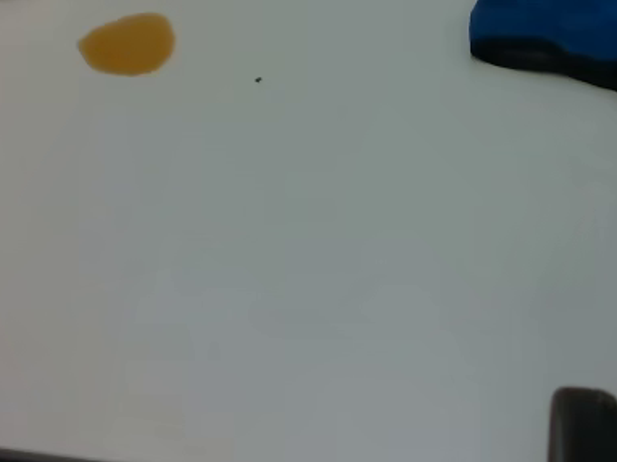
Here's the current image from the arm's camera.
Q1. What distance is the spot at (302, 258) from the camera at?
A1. 538 millimeters

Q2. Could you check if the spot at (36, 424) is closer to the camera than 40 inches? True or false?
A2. true

